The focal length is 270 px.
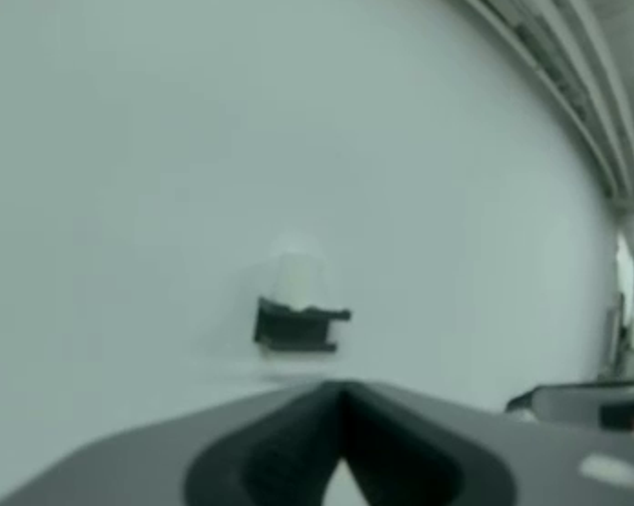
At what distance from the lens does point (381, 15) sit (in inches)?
27.70

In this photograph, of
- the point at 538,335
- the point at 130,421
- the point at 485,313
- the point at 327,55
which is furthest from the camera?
the point at 538,335

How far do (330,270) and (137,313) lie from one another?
1.294ft

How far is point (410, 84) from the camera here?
2.447 feet

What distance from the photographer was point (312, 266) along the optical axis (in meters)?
0.506

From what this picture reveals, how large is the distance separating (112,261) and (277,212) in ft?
1.060

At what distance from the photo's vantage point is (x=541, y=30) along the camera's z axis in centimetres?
94.1

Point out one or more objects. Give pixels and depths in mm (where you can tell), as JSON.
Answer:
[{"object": "holder", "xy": [294, 321]}, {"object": "pale toilet paper roll", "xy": [294, 275], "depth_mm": 490}]

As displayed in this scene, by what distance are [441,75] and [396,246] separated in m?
0.682

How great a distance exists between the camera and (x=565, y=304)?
1.385 meters

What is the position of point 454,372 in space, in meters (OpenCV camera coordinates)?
(0.456, 0.406, 0.818)

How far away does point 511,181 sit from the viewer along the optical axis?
101.8 centimetres

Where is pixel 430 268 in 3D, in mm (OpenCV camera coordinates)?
(332, 47, 761)

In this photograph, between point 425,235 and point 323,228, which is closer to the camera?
point 323,228

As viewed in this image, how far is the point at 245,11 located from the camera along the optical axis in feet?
1.692

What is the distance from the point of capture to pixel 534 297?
1122mm

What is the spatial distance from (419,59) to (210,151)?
0.773 m

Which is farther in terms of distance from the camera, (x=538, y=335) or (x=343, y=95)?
(x=538, y=335)
